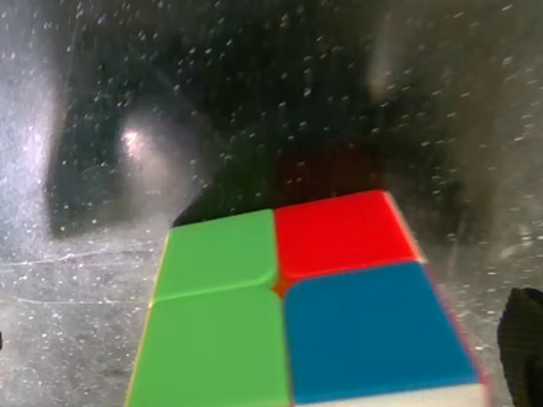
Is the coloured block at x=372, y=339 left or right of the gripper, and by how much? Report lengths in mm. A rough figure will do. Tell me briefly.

For the coloured block at x=372, y=339: 22 mm to the right.

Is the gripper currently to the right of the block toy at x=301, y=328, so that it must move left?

no

